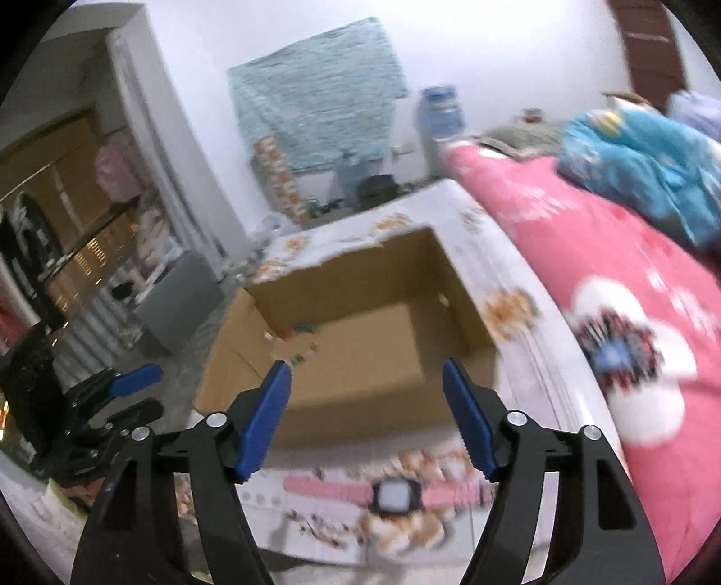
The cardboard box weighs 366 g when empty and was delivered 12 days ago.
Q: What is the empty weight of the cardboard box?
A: 366 g
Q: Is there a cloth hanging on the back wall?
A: Yes, a light blue one.
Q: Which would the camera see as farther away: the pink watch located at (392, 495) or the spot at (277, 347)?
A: The spot at (277, 347), by depth.
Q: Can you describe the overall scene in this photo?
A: A black gripper with blue pads reaches over a table with a floral cover in a lived-in room. An open cardboard box and a watch with a pink strap are on the table. A bed with pink floral bedding is on the right, and a patterned light blue cloth hangs on the white wall behind.
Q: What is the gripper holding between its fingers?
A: Nothing; it appears to be empty.
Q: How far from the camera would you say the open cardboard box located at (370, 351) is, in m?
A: Somewhere near 0.37 m.
